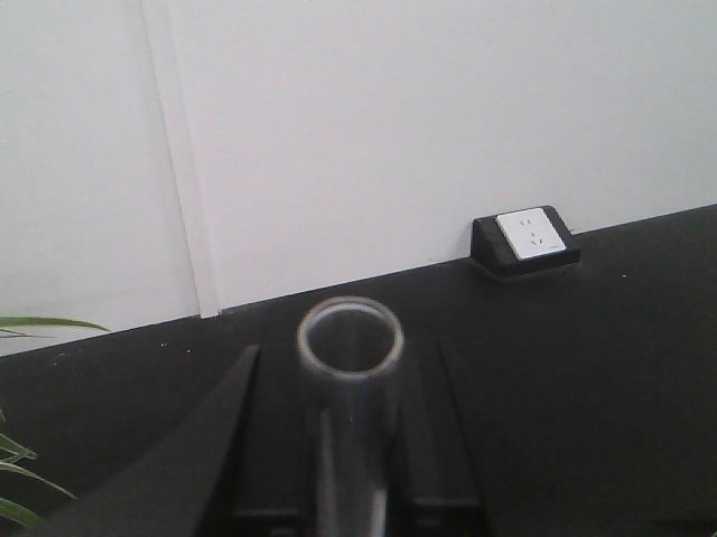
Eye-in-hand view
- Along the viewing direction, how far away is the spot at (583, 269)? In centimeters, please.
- 85.6 cm.
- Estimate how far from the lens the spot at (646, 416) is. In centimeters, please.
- 57.0 cm.
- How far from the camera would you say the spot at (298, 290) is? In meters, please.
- 0.827 m.
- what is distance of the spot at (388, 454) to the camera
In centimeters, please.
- 9.2 cm.
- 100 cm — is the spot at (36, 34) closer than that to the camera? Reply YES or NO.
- YES.
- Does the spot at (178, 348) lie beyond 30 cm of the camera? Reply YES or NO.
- YES.
